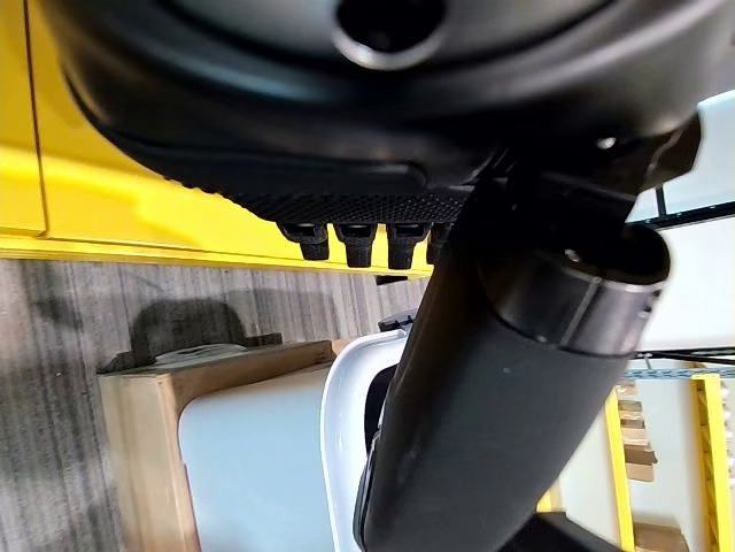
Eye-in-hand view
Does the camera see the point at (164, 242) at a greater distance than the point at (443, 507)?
yes
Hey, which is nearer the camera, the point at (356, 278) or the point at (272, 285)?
the point at (272, 285)
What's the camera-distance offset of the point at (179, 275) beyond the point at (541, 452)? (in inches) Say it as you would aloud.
twenty-two inches
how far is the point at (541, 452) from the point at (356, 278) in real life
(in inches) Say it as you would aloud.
thirty-nine inches
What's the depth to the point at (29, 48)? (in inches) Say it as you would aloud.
thirteen inches
